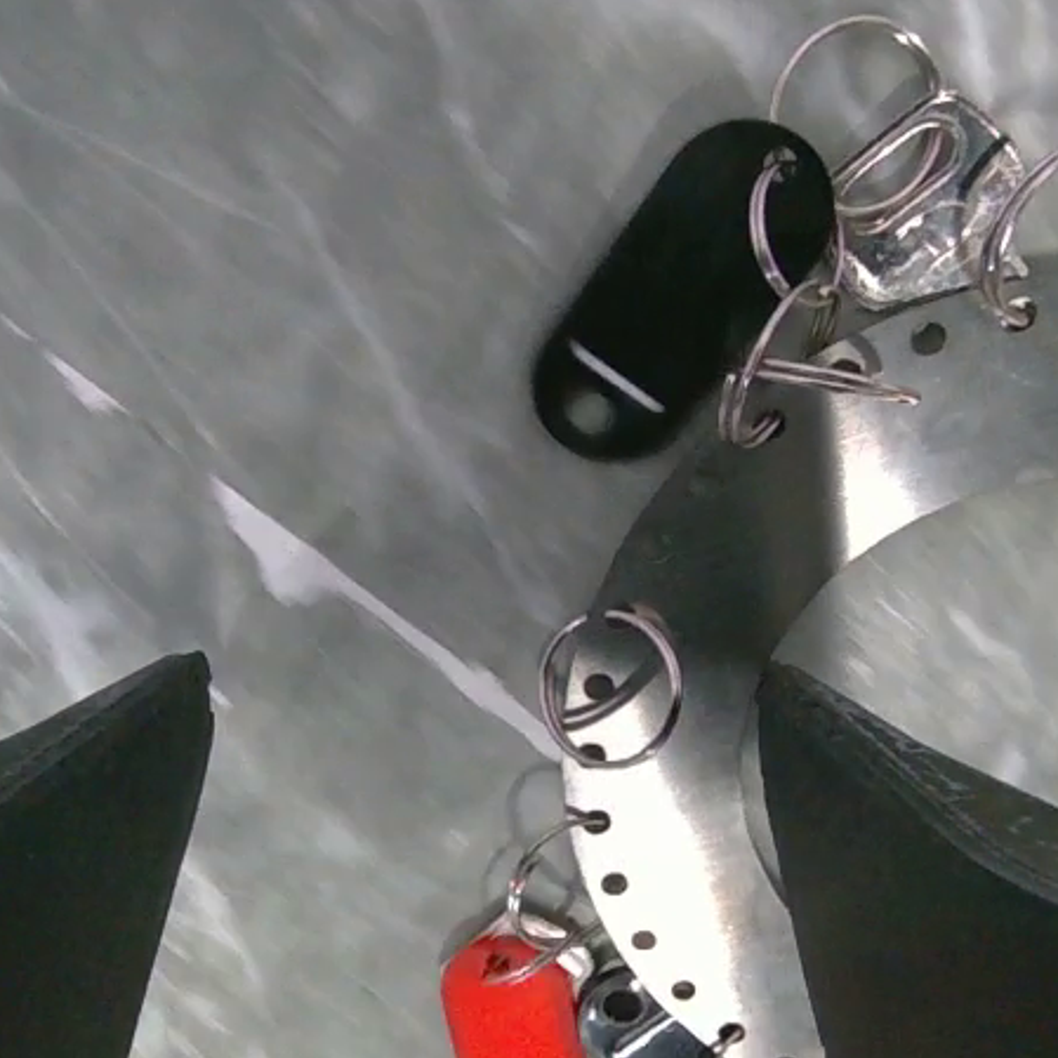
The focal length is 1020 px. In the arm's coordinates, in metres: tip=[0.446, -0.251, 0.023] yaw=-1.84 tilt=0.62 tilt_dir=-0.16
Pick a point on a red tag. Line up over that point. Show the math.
Red tag: pixel (514, 1035)
Spot straight below the gripper: (486, 662)
Error right in the picture ≈ 0.005 m
Error up in the picture ≈ -0.066 m
Picture right, in the arm's axes = (cos(yaw), sin(yaw)) = (cos(-1.84), sin(-1.84)) = (-0.266, -0.964)
Picture up, in the arm's axes = (-sin(yaw), cos(yaw)) = (0.964, -0.266)
Move = error right × picture right + error up × picture up = 0.005 × (-0.266, -0.964) + (-0.066) × (0.964, -0.266) = (-0.065, 0.013) m
New position = tip + move = (0.446, -0.251) + (-0.065, 0.013) = (0.381, -0.238) m
Distance to move = √((-0.065)² + 0.013²) = 0.066 m
Lined up before the move (within 0.02 m)? 0.066 ≥ 0.02, so no
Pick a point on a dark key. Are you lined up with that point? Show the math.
Dark key: pixel (675, 305)
Spot straight below the gripper: (486, 662)
Error right in the picture ≈ 0.026 m
Error up in the picture ≈ 0.054 m
Picture right, in the arm's axes = (cos(yaw), sin(yaw)) = (cos(-1.84), sin(-1.84)) = (-0.266, -0.964)
Picture up, in the arm's axes = (-sin(yaw), cos(yaw)) = (0.964, -0.266)
Move = error right × picture right + error up × picture up = 0.026 × (-0.266, -0.964) + 0.054 × (0.964, -0.266) = (0.045, -0.039) m
New position = tip + move = (0.446, -0.251) + (0.045, -0.039) = (0.491, -0.290) m
Distance to move = √(0.045² + (-0.039)²) = 0.060 m
Lined up (within 0.02 m)? 0.060 ≥ 0.02, so no
